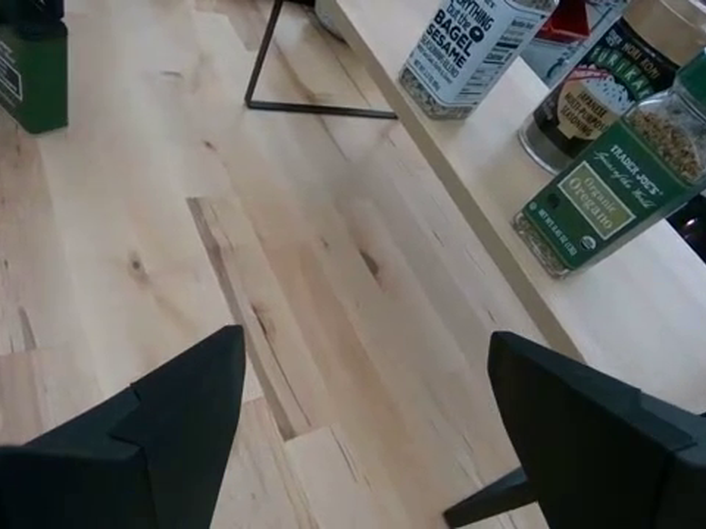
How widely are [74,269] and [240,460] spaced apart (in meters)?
0.158

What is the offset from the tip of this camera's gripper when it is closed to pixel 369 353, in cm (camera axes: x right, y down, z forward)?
(0.8, 4.7, 24.7)

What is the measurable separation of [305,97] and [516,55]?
28.5 cm

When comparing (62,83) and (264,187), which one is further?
(264,187)

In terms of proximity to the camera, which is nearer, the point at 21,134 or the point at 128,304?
the point at 128,304

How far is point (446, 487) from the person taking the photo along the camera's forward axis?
322 mm

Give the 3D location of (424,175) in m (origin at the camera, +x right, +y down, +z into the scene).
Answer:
(0.078, -0.098, 0.533)

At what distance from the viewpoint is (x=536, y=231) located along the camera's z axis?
0.833 ft

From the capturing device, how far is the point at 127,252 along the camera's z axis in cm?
31.4

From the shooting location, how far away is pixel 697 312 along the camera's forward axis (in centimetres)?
30.0

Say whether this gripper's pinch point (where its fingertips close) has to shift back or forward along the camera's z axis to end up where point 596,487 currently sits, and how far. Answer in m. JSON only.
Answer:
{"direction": "back", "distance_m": 0.036}

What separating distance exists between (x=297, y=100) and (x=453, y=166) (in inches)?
11.30

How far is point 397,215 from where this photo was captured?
471mm

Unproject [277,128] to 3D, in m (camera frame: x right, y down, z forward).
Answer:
(-0.075, -0.133, 0.465)

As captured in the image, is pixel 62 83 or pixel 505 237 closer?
pixel 505 237

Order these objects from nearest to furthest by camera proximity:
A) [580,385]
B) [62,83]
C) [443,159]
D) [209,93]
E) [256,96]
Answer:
[580,385], [443,159], [62,83], [209,93], [256,96]

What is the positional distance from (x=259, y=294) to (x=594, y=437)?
0.947 feet

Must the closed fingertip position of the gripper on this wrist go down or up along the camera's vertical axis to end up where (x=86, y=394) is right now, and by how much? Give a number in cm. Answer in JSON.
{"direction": "down", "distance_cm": 5.2}

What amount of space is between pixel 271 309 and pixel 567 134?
0.226 metres

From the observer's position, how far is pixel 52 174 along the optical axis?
321 millimetres

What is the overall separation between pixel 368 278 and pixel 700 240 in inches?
90.34

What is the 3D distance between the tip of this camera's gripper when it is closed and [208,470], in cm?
4.4

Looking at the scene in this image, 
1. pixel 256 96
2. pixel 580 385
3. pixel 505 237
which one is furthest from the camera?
pixel 256 96

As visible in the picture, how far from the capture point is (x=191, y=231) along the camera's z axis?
34.8 cm

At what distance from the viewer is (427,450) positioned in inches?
13.05

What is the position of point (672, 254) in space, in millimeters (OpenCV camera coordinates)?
(215, -6, 333)

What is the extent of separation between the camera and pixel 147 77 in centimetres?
42.5
